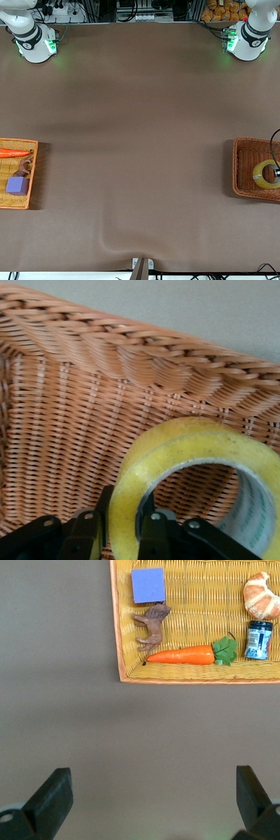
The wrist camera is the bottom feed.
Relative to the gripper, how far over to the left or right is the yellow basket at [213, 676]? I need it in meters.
About 0.10 m to the right, I think.
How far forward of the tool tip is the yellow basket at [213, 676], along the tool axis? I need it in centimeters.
42 cm ahead.
